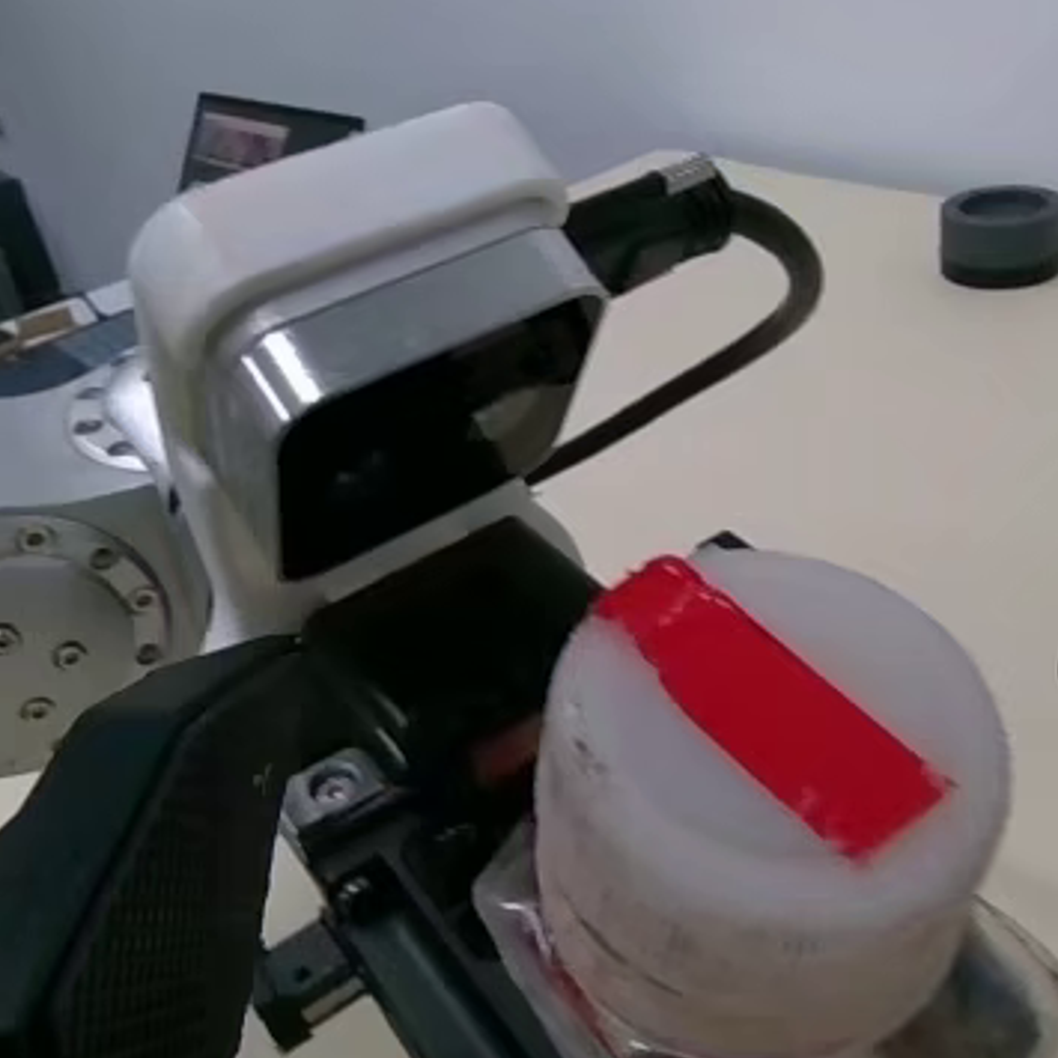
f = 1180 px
Query: From this photo, how wide is the red strip at (815, 752)?
Result: Approximately 1.1 cm
Query: How much does the red strip at (815, 752) measure along its longest side?
Result: Approximately 3.6 cm
